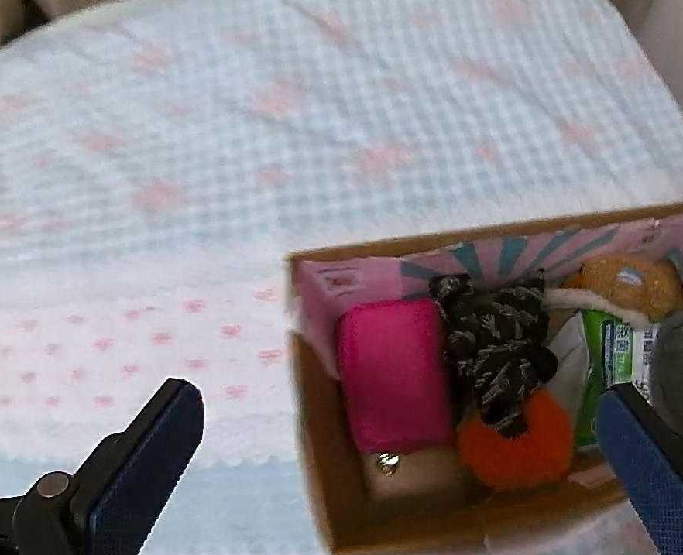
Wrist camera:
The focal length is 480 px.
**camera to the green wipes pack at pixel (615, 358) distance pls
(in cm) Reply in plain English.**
Measured from the camera, the green wipes pack at pixel (615, 358) is 27.6 centimetres away.

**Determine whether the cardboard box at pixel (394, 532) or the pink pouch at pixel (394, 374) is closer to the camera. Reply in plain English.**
Out of the cardboard box at pixel (394, 532) and the pink pouch at pixel (394, 374), closest to the camera is the cardboard box.

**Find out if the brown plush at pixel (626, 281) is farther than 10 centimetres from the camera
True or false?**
True

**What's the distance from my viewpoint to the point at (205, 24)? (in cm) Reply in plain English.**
The estimated depth of the point at (205, 24) from the camera is 46.3 centimetres.

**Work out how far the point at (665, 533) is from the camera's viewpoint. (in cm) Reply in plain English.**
From where the picture was taken, the point at (665, 533) is about 6.9 centimetres away.

